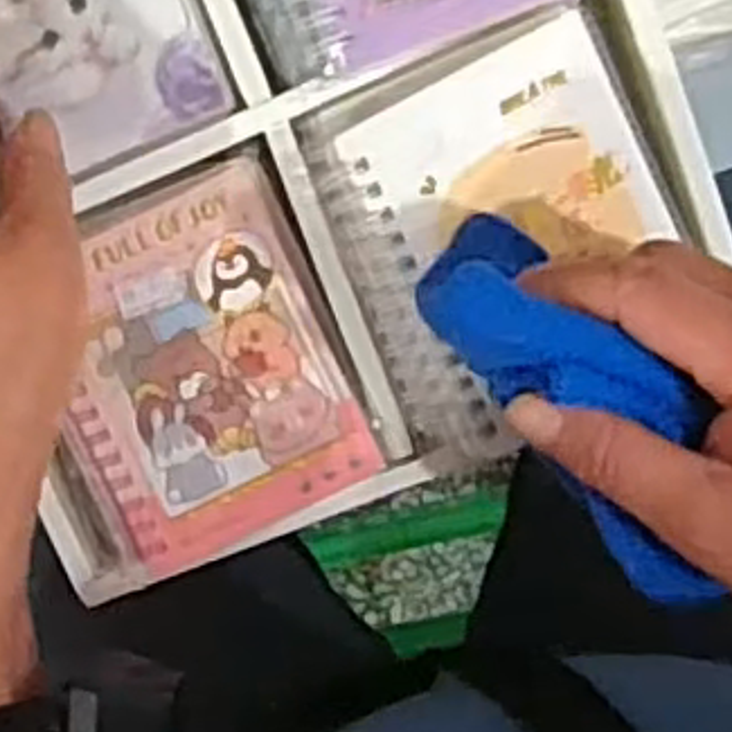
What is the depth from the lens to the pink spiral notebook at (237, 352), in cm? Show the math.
Edge pixels: (93, 217), (232, 554)
Actual size across the line of sight ~ 12.2 cm
Size in the image = sqrt((232 - 93)**2 + (554 - 217)**2) = 365 px
Focal length ~ 1330 px
Depth = focal length * actual size / size in the image = 1330 * 12.2 / 365 = 44.5 cm
